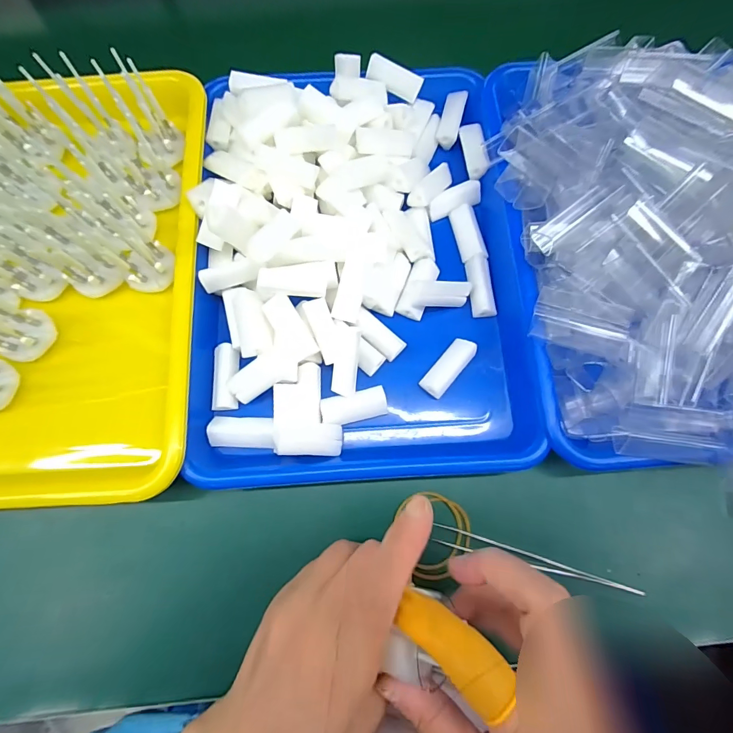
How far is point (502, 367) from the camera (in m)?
0.26
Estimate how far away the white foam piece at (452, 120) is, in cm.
33.7
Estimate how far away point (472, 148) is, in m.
0.32
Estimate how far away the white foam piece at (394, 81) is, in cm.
32.5
